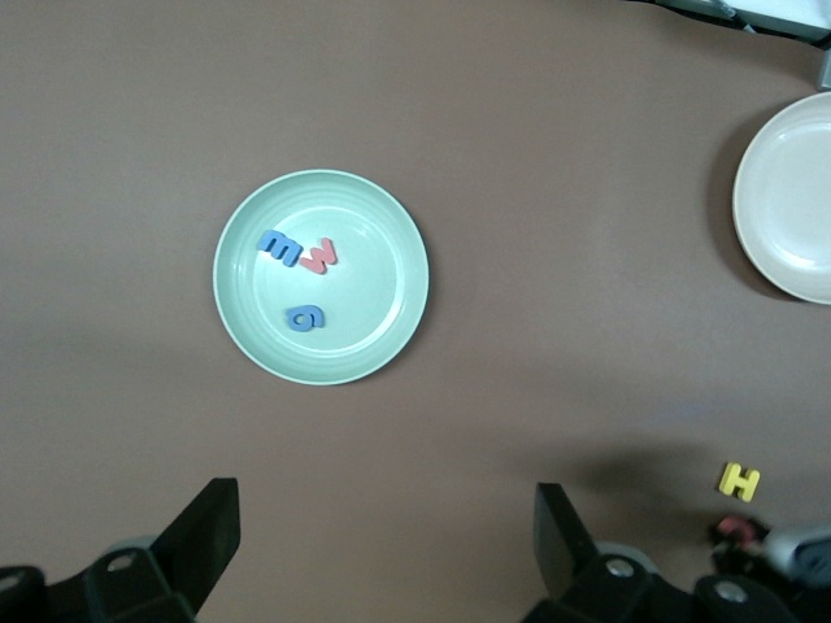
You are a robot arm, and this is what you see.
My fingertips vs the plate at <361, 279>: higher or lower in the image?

Lower.

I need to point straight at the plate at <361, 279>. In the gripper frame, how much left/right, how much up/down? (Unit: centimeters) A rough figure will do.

Left by 5 centimeters and up by 7 centimeters.

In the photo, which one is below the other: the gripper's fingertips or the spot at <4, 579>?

The spot at <4, 579>.

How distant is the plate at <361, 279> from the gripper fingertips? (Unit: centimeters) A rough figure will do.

34 centimeters.

